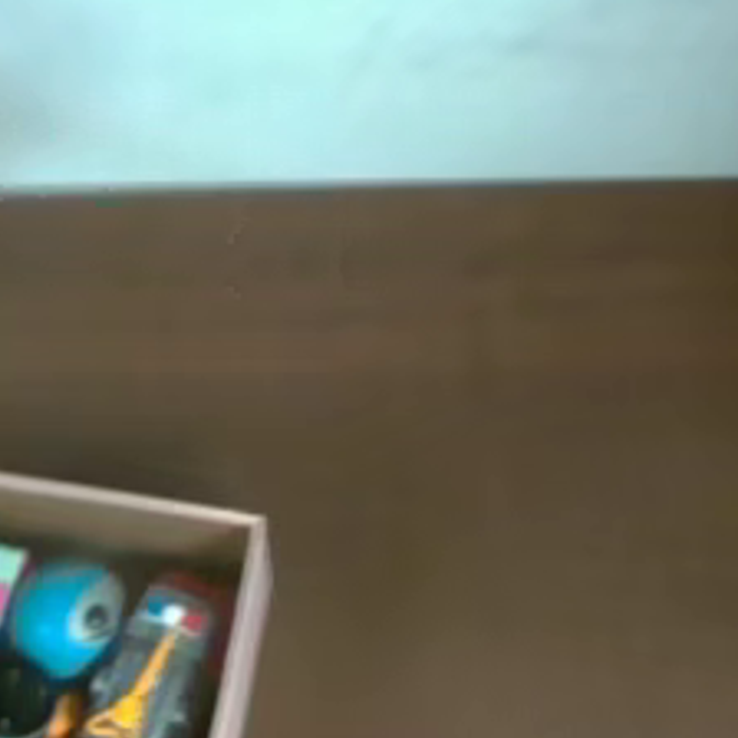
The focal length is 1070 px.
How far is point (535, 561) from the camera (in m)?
0.617
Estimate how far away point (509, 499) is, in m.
0.640
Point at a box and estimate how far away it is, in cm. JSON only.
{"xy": [8, 505], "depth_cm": 55.0}
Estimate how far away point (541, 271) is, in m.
0.734
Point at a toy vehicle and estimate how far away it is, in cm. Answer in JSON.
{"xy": [140, 719], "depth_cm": 50.1}
